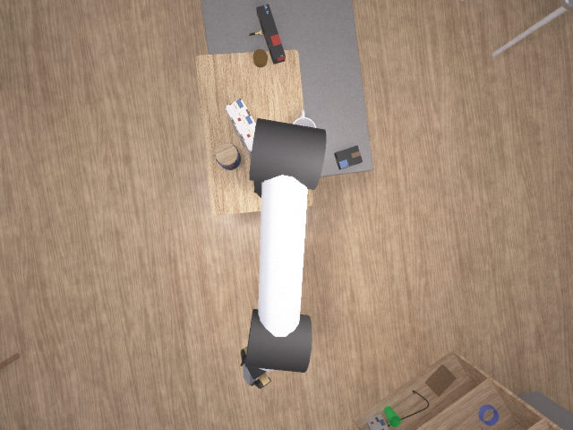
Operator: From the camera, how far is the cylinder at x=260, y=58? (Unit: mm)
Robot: 1056 millimetres
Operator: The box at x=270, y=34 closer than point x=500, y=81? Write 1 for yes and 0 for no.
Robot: 1
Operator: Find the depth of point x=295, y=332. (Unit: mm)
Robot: 574 millimetres
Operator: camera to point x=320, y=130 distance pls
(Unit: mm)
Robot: 514 millimetres
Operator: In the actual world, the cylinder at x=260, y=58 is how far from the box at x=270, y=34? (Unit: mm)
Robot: 91 millimetres
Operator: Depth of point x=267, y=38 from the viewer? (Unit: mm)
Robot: 1052 millimetres
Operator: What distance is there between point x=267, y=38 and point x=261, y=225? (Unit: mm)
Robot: 810 millimetres
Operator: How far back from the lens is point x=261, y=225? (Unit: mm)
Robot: 553 millimetres
